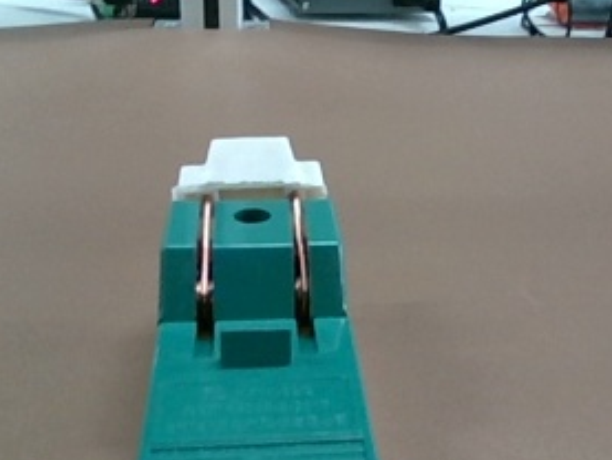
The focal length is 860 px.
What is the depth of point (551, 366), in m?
0.231
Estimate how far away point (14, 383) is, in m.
0.213
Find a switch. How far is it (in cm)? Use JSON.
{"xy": [257, 443], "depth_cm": 15.0}
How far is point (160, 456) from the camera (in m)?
0.146
